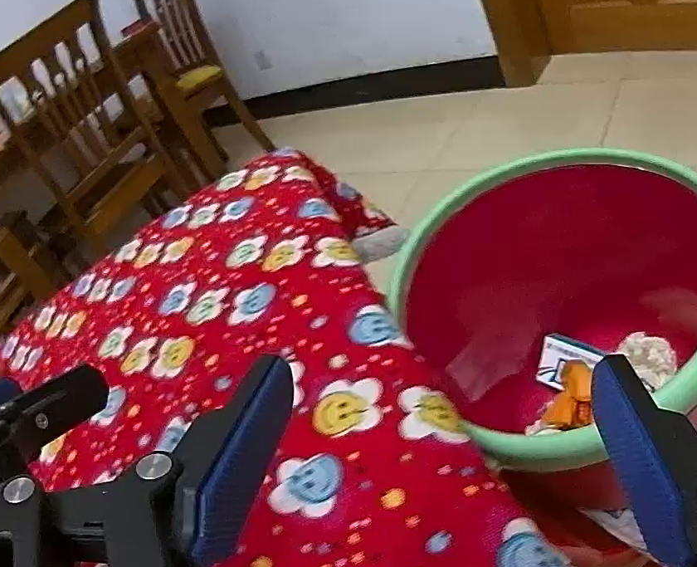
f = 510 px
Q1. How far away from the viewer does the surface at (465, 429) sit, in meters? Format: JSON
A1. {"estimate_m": 0.229}

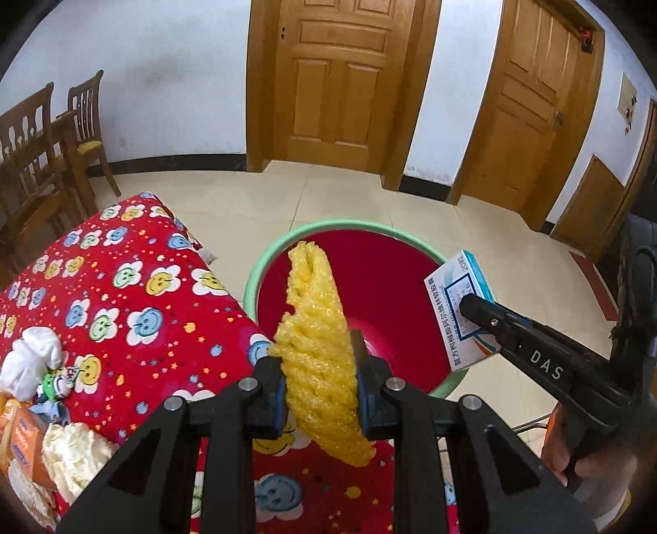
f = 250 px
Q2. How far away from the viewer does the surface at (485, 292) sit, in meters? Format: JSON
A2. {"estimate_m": 0.163}

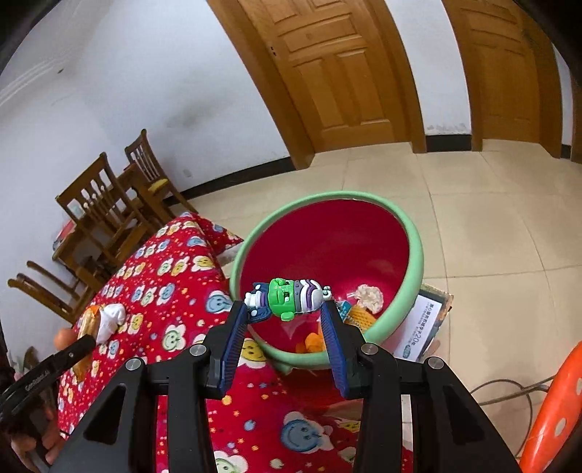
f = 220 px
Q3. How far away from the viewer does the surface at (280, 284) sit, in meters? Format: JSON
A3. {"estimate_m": 0.120}

